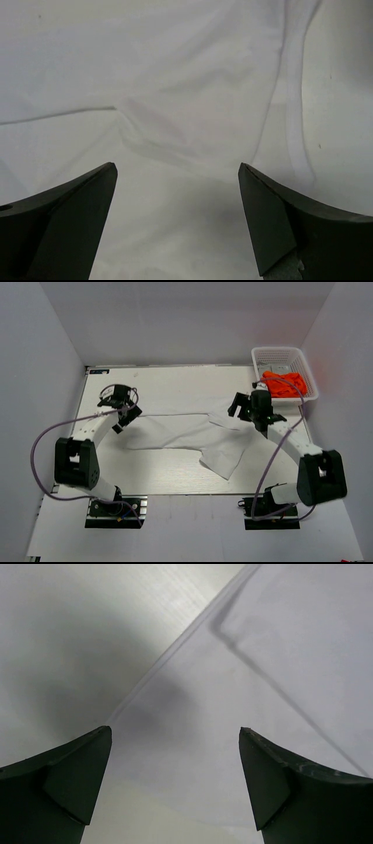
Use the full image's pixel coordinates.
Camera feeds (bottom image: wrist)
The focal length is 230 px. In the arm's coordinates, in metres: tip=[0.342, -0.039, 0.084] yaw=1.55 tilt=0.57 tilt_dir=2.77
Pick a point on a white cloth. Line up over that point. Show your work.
White cloth: at (244, 715)
Where the gripper would land: (160, 697)
Offset right in the picture ≈ 0.088 m
Offset up in the picture ≈ -0.025 m
Picture right, in the arm's axes = (cos(yaw), sin(yaw)) = (cos(1.55), sin(1.55)) = (0.021, 1.000)
Picture up, in the arm's axes = (-sin(yaw), cos(yaw)) = (-1.000, 0.021)
Move = offset right * picture right + offset up * picture up = 0.088 * (0.021, 1.000) + (-0.025) * (-1.000, 0.021) = (0.027, 0.087) m
New position = tip + move = (0.342, -0.039) + (0.027, 0.087) = (0.369, 0.048) m
Length of the move = sqrt(0.027^2 + 0.087^2) = 0.091 m
Lined up before the move (within 0.02 m)? 0.091 >= 0.02, so no
